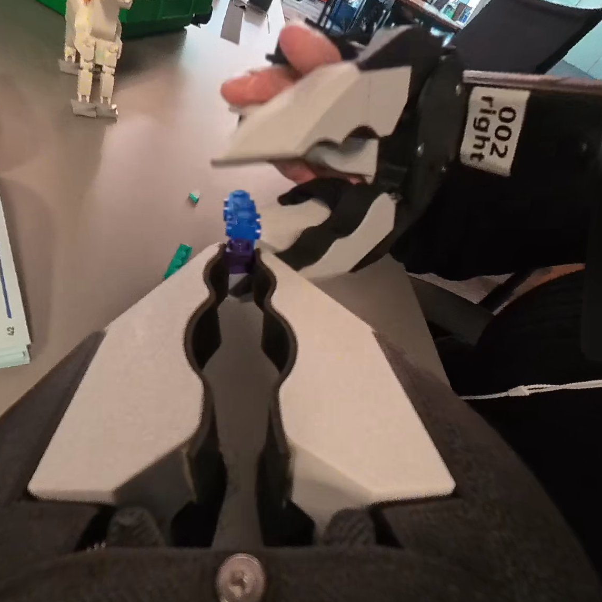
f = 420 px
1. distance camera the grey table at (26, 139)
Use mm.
249
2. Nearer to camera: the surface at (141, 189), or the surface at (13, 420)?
surface at (13, 420)
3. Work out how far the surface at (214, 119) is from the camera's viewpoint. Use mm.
394
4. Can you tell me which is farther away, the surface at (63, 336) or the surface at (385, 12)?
surface at (385, 12)
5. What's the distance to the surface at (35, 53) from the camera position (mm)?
326
